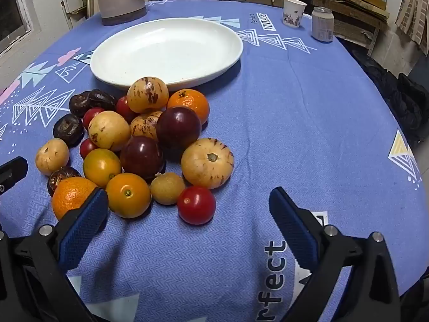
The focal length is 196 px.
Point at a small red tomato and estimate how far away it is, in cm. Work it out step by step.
Position in the image: (196, 205)
Opposite edges: (176, 204), (216, 207)
Apparent size = √((216 − 176)² + (207 − 204)²) = 40 px
Physical size ≈ 3.0 cm
Depth = focal length × physical size ÷ apparent size = 196 × 3.0 ÷ 40 = 14.7 cm
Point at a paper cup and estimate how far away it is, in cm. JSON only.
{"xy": [294, 11], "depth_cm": 41.0}
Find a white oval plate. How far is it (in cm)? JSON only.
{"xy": [219, 30], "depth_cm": 33.8}
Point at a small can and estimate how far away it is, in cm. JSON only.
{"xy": [322, 23], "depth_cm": 35.0}
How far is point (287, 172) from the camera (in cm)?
17.4
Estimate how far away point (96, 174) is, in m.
0.152
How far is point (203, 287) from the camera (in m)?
0.112
